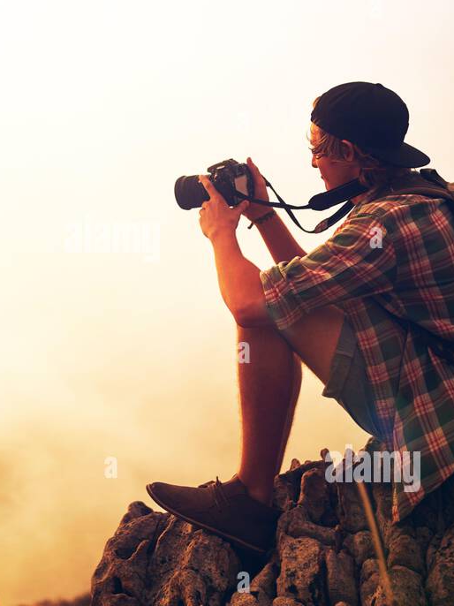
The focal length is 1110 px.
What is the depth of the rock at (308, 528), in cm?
417.6
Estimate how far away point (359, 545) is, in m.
4.05
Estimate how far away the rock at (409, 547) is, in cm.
391.6
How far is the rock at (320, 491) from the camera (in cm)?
427.3
